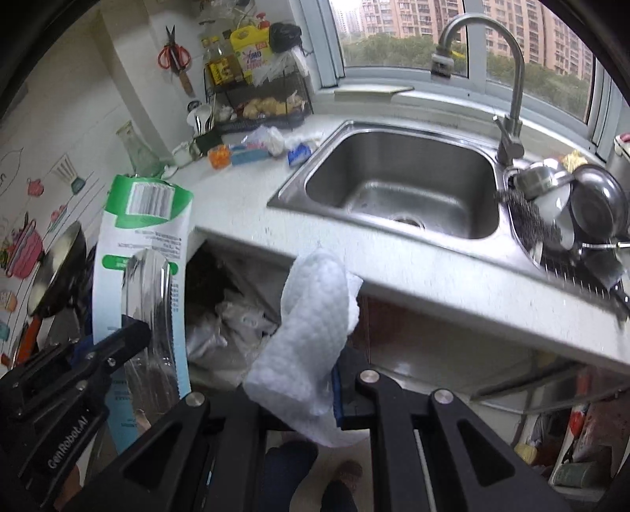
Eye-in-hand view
camera depth of the spot at (302, 123) (inches)	26.3
the paper towel at (315, 315) or the counter at (453, 275) farther away	counter
the spot at (347, 178) minus the spot at (153, 198) depth (inches)	20.6
